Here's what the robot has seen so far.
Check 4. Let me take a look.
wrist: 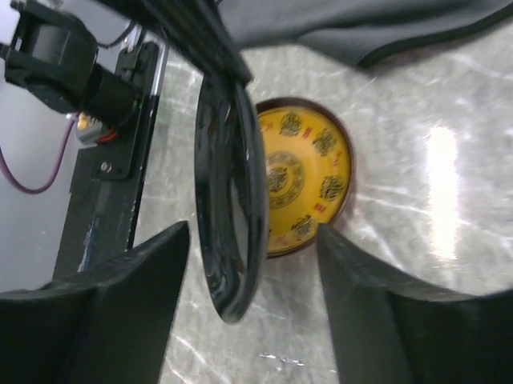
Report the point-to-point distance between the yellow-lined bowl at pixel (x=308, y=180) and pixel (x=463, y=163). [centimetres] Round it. 12 cm
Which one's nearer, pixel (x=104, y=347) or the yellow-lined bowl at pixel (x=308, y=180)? pixel (x=104, y=347)
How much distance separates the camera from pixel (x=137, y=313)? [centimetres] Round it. 9 cm
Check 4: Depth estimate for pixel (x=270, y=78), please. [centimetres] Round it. 35 cm
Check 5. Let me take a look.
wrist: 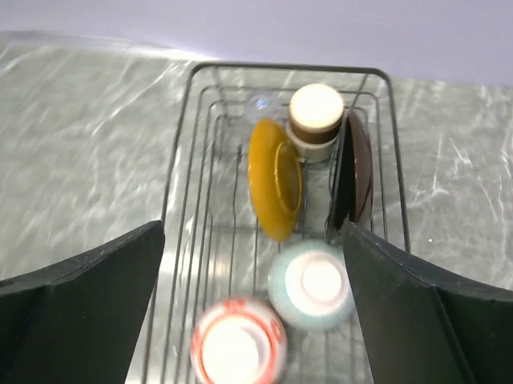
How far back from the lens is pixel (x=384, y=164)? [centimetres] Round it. 47 cm
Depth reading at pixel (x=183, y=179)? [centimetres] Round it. 47 cm
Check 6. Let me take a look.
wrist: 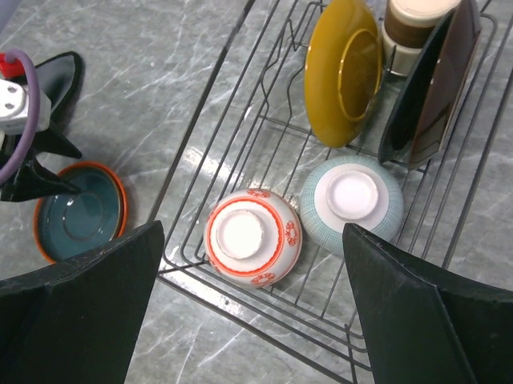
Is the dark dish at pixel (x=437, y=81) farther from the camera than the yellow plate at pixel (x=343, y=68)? no
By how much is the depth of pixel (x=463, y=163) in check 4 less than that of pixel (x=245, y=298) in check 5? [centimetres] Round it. 17 cm
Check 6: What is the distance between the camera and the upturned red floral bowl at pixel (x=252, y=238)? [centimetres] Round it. 30 cm
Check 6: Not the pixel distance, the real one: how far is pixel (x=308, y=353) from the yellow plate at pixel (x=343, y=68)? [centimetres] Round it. 30 cm
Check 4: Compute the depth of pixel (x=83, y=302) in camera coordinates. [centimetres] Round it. 6 cm
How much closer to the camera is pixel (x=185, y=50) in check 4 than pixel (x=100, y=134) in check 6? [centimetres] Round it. 35 cm
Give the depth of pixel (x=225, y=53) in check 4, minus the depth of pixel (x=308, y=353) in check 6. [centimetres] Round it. -23 cm
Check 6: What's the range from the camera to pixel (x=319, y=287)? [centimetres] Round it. 36 cm
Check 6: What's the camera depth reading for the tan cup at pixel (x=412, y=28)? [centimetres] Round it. 30 cm
